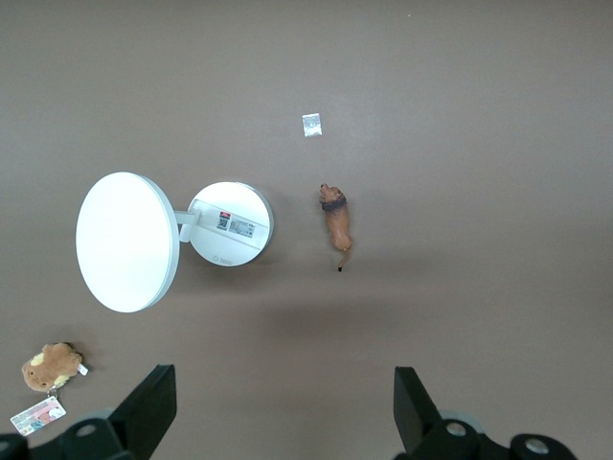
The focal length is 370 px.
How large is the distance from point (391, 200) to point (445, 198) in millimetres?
77

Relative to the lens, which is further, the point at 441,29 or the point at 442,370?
the point at 442,370

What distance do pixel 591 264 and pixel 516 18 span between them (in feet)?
1.167

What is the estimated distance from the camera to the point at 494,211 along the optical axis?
20.57 inches

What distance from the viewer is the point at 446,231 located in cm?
53.0

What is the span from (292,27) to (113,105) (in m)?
0.278

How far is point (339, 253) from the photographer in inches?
21.32

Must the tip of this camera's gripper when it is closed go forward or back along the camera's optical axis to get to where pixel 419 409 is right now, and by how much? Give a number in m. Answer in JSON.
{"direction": "back", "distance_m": 0.049}

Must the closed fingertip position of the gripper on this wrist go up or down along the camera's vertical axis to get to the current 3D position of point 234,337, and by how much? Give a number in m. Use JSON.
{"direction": "down", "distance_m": 0.096}

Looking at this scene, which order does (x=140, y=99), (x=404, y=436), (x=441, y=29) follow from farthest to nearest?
(x=140, y=99)
(x=441, y=29)
(x=404, y=436)

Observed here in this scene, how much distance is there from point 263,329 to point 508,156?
0.430 meters

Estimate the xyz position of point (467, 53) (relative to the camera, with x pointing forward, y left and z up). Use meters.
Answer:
(0.497, -0.214, 0.244)

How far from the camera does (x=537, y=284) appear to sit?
1.748 ft

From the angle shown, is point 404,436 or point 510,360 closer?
point 404,436

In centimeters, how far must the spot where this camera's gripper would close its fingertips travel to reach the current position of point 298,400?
45.5

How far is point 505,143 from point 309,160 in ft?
0.891

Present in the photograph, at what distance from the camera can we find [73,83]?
0.529 m

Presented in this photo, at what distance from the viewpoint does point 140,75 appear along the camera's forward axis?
523 millimetres

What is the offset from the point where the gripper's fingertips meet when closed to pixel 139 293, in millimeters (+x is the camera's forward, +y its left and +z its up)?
(136, 128, 14)

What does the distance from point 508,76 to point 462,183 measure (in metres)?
0.154

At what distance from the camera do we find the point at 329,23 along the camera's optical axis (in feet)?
1.642

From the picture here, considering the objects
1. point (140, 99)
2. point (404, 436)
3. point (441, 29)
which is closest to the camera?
point (404, 436)

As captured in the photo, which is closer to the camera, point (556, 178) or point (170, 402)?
point (170, 402)

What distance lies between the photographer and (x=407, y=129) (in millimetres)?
514

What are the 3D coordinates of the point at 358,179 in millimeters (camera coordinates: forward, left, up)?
(527, -70, 77)

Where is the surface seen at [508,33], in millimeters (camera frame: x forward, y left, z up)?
(491, -265, 268)

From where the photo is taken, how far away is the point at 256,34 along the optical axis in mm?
507
